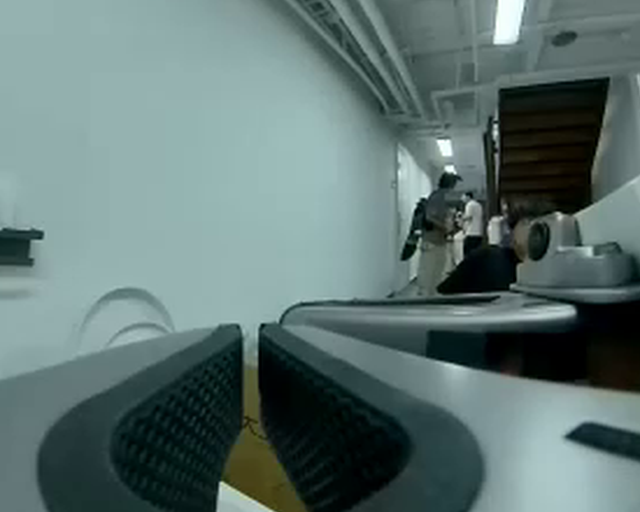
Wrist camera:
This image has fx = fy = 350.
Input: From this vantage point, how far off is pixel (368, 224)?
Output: 366 centimeters
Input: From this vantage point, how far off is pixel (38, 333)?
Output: 82 centimeters
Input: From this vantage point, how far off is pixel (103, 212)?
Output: 97 centimeters
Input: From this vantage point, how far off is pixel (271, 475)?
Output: 44 centimeters
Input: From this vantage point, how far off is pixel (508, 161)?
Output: 453 centimeters
